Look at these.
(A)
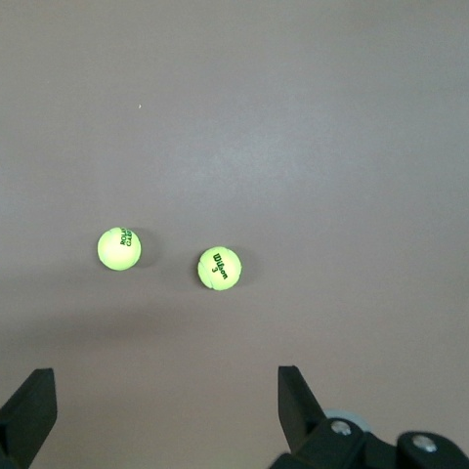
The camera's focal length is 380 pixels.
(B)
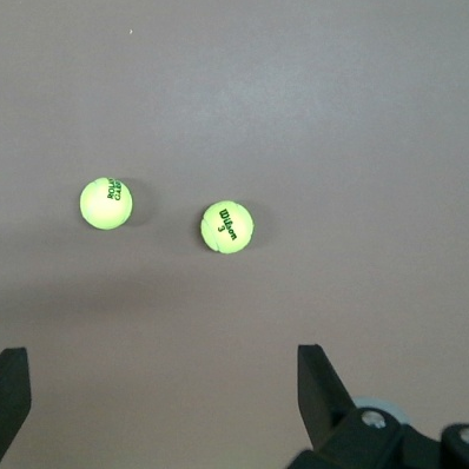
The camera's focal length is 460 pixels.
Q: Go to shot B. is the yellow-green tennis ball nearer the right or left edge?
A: left
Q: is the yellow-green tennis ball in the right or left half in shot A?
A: left
